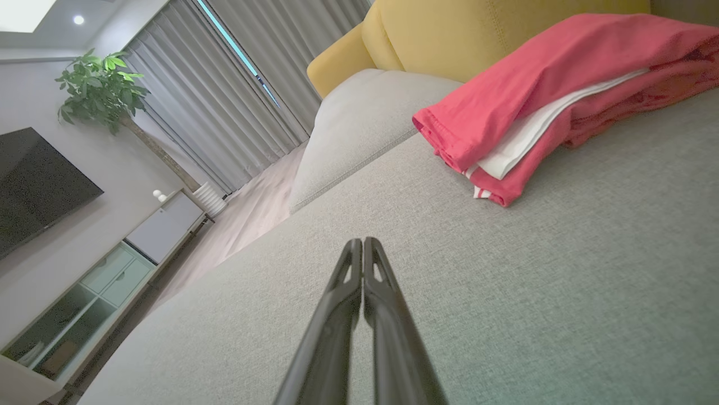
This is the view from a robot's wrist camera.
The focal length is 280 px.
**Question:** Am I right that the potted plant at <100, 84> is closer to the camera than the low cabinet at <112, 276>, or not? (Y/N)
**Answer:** N.

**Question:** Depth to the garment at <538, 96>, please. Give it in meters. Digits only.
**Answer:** 0.20

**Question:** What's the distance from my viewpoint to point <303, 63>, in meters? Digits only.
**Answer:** 3.21

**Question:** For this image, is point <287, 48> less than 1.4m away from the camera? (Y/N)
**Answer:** N.

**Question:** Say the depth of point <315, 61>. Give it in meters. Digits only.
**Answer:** 2.53

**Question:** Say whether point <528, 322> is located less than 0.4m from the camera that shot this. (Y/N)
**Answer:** Y.

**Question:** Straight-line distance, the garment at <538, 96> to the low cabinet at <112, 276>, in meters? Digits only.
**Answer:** 2.54

